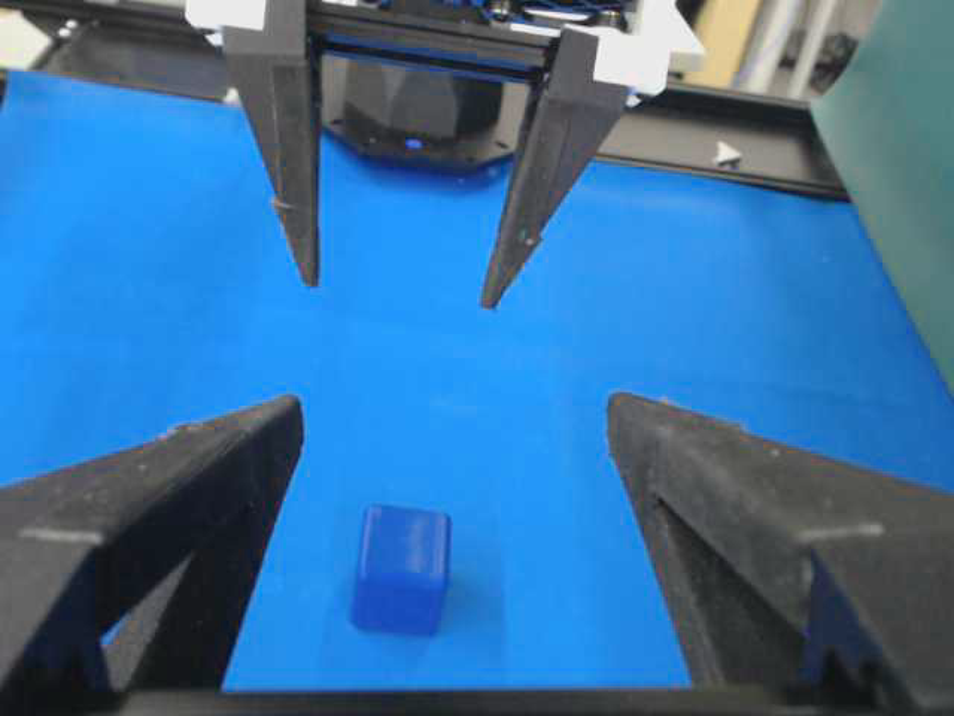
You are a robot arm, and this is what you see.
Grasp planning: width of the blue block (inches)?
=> ~1.5 in.
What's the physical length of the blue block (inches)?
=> ~2.1 in.
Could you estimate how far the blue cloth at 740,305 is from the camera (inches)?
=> ~26.0 in.
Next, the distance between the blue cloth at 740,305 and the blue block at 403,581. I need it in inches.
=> ~14.2 in.
